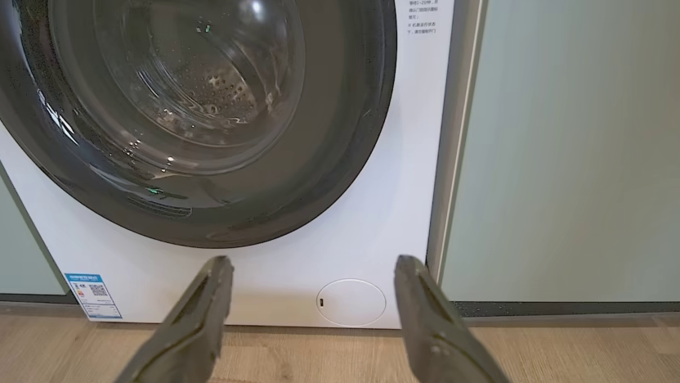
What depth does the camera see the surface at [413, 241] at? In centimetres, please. 59.1 cm.
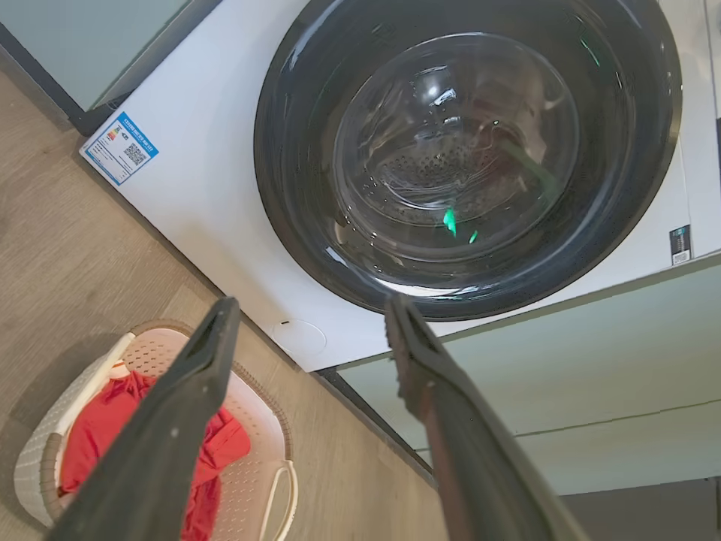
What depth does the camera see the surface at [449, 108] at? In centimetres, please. 44.1 cm.
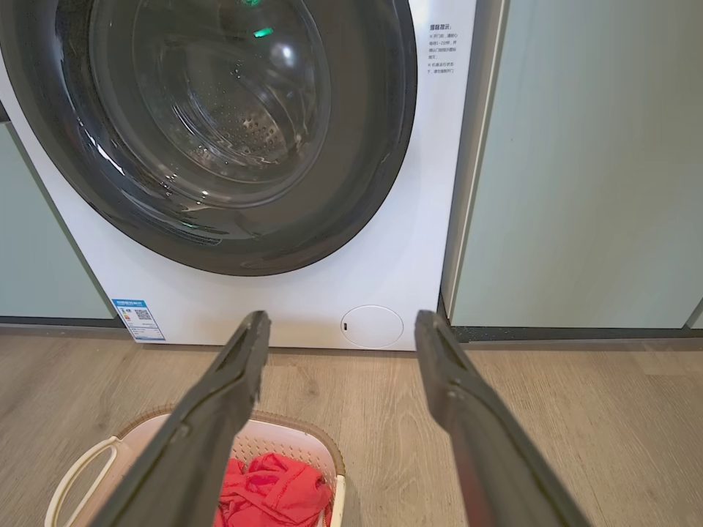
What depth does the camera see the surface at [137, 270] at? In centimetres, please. 60.7 cm.
